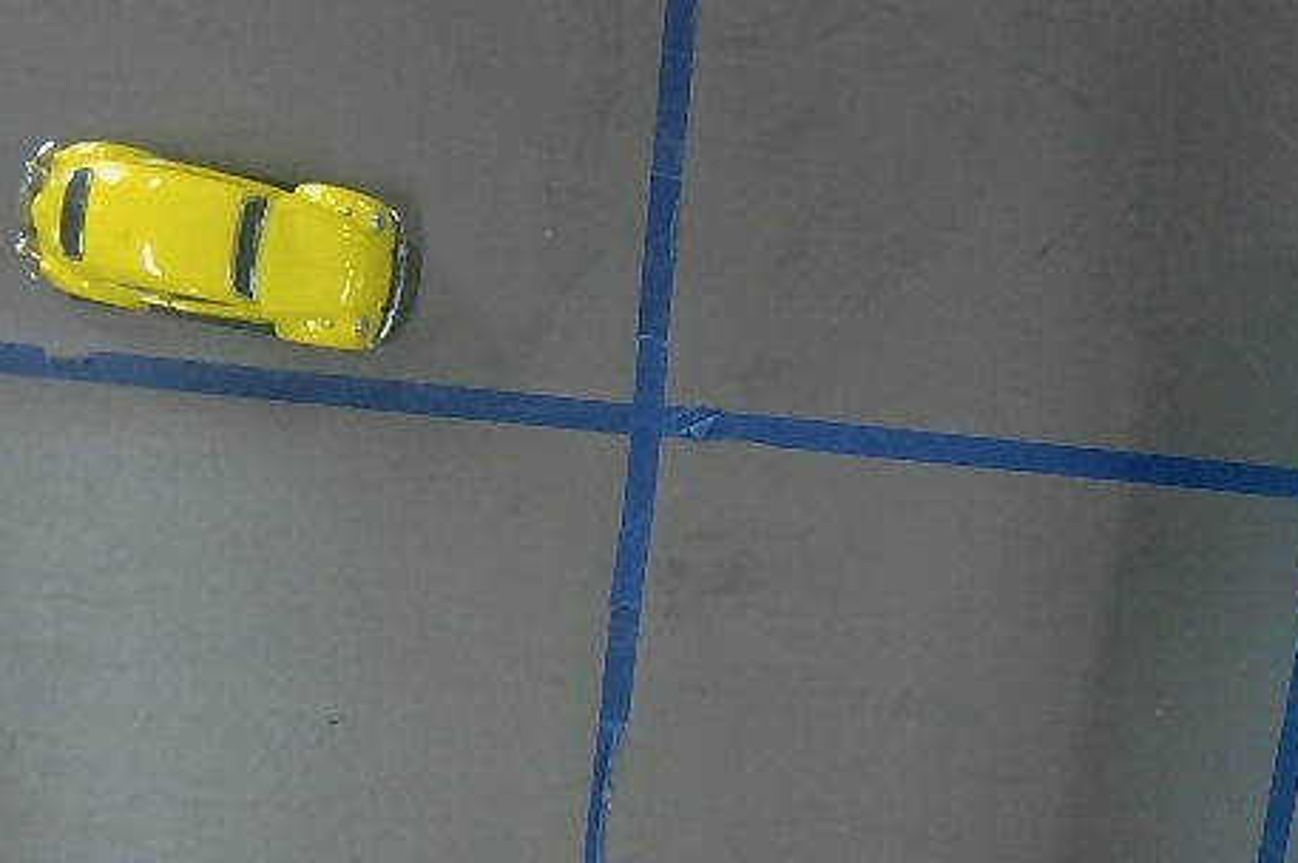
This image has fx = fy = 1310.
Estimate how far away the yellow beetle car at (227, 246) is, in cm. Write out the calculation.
Physical size ≈ 11.4 cm
Endpoints: (24, 207), (403, 280)
Size in pixels = √((403 − 24)² + (280 − 207)²) = 386 px
Depth = focal length × physical size ÷ size in pixels = 1310 × 11.4 ÷ 386 = 38.7 cm
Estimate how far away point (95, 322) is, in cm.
41.6
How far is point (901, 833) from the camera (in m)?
0.461
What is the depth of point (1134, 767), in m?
0.463
